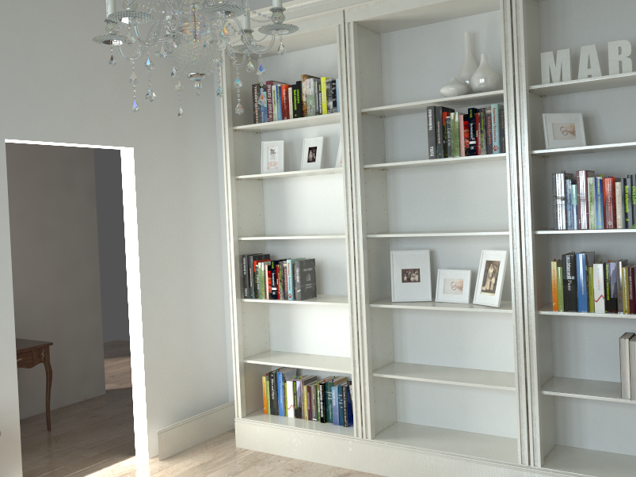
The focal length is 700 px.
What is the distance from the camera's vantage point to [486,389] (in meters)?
4.13

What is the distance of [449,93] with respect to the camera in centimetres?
382

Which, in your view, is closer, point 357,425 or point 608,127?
point 608,127

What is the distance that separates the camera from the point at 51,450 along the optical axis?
4761 millimetres

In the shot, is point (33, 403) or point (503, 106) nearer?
point (503, 106)

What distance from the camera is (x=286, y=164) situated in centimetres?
481

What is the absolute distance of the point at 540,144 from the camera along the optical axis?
381 centimetres

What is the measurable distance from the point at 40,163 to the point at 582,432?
448 centimetres

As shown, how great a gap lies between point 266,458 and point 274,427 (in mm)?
193

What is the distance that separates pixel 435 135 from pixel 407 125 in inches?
18.7

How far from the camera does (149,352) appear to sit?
14.9 ft

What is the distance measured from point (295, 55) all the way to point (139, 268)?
1.75m

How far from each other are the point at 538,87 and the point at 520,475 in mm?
1978

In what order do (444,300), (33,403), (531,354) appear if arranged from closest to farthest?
(531,354), (444,300), (33,403)

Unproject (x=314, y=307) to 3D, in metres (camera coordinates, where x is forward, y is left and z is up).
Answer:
(4.75, 0.02, -0.46)

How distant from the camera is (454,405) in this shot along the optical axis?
13.9ft

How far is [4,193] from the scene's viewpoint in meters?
3.69

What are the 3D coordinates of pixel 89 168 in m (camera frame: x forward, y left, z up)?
(6.14, 2.02, 0.62)

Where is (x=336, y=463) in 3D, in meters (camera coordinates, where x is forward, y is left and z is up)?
(4.26, -0.11, -1.35)

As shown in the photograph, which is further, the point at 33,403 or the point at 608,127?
the point at 33,403

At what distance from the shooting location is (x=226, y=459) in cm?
445

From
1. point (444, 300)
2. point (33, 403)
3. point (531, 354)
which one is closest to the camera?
point (531, 354)

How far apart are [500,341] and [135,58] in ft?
9.01
